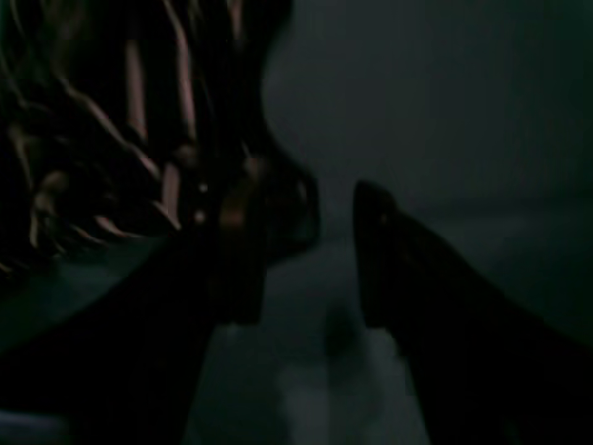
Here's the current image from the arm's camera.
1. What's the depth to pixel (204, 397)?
223 mm
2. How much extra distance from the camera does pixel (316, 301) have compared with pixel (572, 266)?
52 mm
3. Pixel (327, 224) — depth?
199 mm
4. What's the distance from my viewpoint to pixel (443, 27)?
188 mm
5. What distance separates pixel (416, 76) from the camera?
189 mm
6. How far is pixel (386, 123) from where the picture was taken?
192 mm
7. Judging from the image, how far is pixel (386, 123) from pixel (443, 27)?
62 mm
